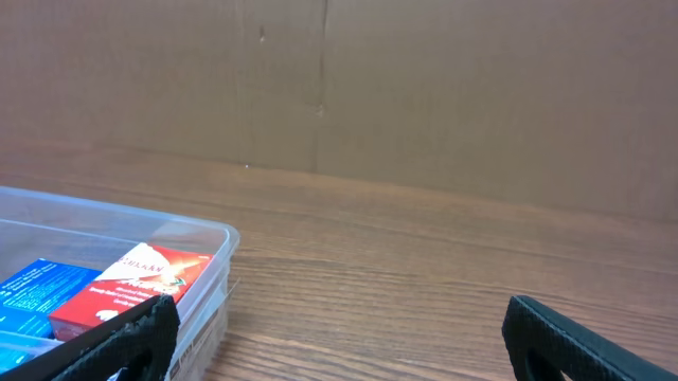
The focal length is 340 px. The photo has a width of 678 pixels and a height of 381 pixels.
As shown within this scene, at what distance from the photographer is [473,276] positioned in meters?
0.411

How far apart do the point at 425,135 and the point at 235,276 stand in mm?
379

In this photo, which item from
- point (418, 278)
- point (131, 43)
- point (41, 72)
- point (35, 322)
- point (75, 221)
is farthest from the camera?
point (41, 72)

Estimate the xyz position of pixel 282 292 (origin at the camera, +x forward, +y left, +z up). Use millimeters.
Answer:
(360, 56, -109)

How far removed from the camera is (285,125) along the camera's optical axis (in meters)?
0.604

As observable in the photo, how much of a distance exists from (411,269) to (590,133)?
38.6 cm

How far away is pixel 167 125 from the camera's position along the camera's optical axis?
63.4 centimetres

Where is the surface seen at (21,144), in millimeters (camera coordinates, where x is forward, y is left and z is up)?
(646, 596, 85)

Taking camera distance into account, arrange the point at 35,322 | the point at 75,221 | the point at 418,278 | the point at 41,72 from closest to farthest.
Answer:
the point at 35,322 < the point at 75,221 < the point at 418,278 < the point at 41,72

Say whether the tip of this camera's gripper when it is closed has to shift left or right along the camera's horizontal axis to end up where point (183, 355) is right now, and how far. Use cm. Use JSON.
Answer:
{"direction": "left", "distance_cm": 9.8}

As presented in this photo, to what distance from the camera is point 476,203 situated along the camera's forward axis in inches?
23.28

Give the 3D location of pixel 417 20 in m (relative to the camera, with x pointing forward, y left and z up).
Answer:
(0.507, -0.122, 0.250)

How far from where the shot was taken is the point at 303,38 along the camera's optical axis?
0.539 m

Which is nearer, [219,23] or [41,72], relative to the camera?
[219,23]

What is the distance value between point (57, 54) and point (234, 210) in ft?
1.475

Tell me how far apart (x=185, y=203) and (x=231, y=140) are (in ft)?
0.556

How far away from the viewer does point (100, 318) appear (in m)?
0.217

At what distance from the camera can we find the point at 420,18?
1.659 feet

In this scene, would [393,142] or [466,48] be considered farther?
[393,142]

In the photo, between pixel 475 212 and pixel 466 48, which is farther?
pixel 475 212

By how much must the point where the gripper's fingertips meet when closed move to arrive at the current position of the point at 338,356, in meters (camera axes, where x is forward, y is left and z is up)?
(0.202, -0.002, -0.110)

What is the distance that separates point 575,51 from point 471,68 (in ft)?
0.476

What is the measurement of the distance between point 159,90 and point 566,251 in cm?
70.1

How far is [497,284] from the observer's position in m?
0.403

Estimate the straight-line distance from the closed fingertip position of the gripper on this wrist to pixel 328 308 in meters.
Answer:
0.265

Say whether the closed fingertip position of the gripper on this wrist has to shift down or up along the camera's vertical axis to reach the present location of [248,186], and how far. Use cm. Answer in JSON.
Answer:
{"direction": "up", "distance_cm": 3.9}

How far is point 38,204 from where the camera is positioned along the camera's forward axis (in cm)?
30.4
